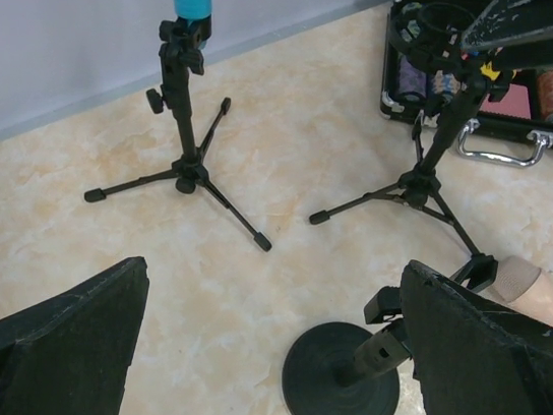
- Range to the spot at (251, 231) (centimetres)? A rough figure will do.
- 48 cm
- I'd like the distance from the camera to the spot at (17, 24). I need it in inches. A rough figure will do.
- 18 in
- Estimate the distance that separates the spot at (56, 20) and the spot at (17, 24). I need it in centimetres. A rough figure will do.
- 4 cm
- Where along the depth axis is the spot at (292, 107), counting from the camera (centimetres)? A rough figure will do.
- 58 cm
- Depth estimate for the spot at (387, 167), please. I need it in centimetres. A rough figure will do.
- 54 cm
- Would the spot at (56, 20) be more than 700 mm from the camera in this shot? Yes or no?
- no
